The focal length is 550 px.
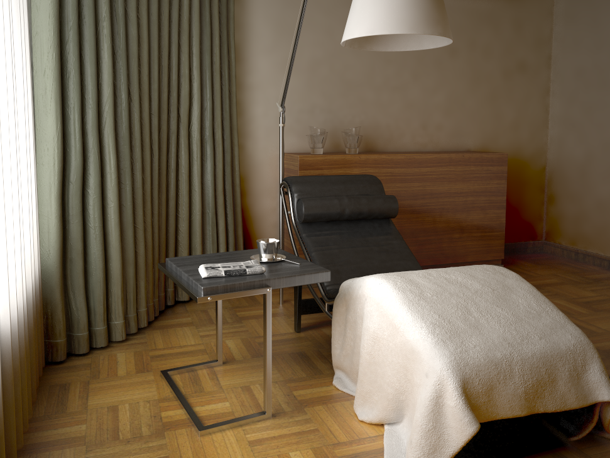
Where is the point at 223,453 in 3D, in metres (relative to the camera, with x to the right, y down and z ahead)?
(-0.27, 0.73, 1.89)

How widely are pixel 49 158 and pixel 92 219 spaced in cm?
36

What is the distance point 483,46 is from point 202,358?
338 centimetres

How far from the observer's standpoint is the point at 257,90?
153 inches

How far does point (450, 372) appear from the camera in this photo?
171 cm

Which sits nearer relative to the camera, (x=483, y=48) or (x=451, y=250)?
(x=451, y=250)

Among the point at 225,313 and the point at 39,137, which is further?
the point at 225,313

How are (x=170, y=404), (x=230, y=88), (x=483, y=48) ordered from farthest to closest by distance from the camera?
(x=483, y=48) → (x=230, y=88) → (x=170, y=404)

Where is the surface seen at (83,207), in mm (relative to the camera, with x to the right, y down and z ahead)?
(-1045, -100, 2606)

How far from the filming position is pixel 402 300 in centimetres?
195

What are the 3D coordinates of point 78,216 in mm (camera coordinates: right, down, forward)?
(-1036, -57, 2538)

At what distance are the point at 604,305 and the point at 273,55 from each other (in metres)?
2.71

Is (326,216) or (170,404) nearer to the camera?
(170,404)

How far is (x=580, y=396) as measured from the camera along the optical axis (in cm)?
182

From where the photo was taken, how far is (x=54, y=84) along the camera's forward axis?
2.34m

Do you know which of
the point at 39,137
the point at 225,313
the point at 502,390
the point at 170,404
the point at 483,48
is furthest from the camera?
the point at 483,48

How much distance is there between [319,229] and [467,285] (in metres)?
1.04

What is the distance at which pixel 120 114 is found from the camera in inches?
106

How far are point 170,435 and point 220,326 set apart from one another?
617 millimetres

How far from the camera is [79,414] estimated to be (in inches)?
83.7

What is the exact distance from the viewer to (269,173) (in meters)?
4.03

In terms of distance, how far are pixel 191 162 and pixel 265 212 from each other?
0.87 metres

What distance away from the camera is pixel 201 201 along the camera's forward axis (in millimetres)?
3473
